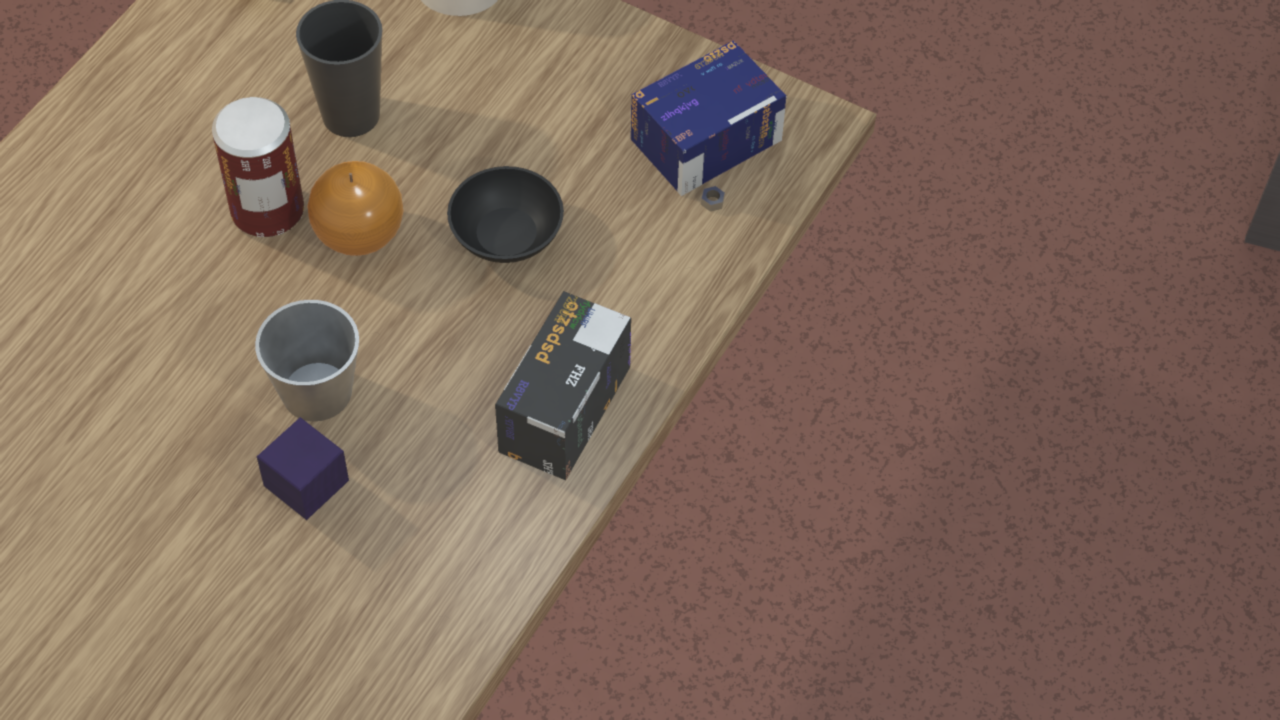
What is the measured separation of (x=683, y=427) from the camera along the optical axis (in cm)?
297.5

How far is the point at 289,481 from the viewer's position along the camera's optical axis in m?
1.791

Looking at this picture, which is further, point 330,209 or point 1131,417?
point 1131,417

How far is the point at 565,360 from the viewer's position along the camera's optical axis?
1.827 metres

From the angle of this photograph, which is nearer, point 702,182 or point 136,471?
point 136,471

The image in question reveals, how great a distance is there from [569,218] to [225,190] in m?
0.305

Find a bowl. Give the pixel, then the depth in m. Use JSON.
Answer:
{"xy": [505, 214], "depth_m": 2.000}

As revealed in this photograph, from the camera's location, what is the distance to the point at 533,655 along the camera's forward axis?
2786mm

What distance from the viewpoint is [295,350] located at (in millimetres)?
1890

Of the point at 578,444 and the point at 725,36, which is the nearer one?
the point at 578,444

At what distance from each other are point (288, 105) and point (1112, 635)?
1320 mm

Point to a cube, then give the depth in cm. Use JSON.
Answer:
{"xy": [303, 468], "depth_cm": 179.8}

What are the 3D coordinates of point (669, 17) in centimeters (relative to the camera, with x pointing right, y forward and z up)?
(4.5, 337.9, 51.9)

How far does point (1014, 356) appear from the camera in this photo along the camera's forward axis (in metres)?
3.046

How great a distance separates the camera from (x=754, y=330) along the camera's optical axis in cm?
306.3

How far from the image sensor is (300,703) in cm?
173.8

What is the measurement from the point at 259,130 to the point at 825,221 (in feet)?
4.594

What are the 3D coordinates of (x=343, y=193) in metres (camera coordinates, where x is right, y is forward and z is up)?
(-0.255, 1.921, 0.143)

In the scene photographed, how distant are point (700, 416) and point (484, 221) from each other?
40.66 inches
